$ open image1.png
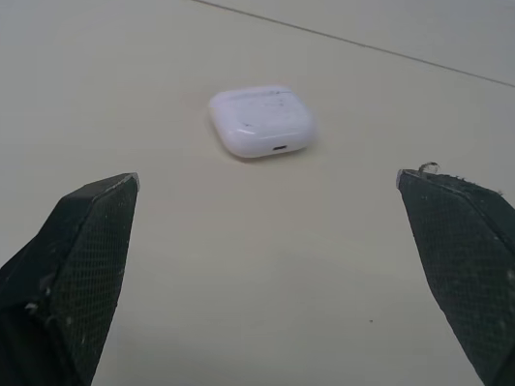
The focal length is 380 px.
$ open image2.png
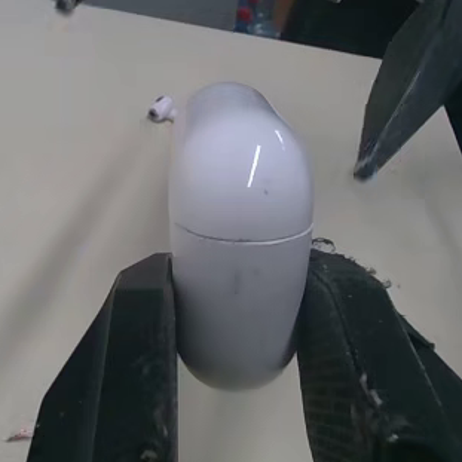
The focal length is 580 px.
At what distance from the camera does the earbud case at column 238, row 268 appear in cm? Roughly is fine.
The depth is 8 cm.
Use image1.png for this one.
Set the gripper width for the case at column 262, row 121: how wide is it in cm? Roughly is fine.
Maybe 5 cm.
